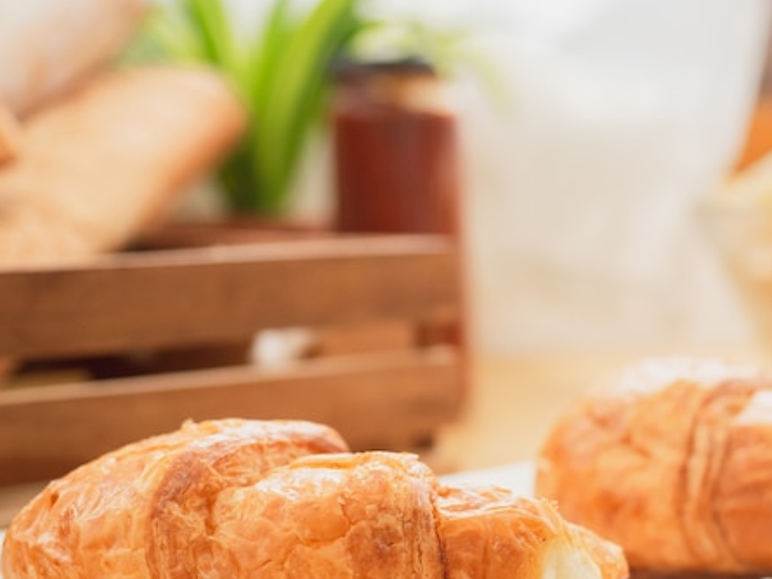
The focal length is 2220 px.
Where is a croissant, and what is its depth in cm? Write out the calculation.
Position in the image: (292, 555)
Opposite edges: (6, 545), (625, 571)
Size in pixels = sqrt((625 - 6)**2 + (571 - 545)**2) = 620 px
Actual size ~ 12.5 cm
Depth = focal length * actual size / size in pixels = 2220 * 12.5 / 620 = 44.8 cm
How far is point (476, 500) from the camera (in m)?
0.46
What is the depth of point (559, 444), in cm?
56.0
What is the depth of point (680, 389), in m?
0.55
